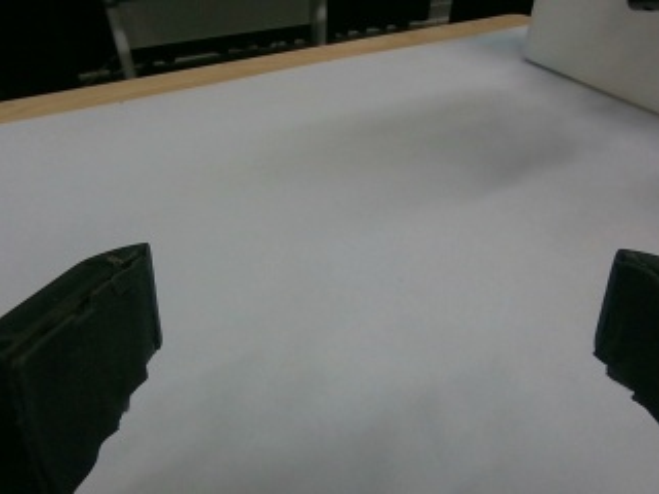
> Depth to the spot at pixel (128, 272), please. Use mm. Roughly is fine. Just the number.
81
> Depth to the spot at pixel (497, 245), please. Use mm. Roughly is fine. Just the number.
242
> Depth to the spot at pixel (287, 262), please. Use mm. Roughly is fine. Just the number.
230
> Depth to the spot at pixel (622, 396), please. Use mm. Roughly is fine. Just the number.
176
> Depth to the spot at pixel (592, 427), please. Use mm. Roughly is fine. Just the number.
166
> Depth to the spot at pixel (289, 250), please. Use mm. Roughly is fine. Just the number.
237
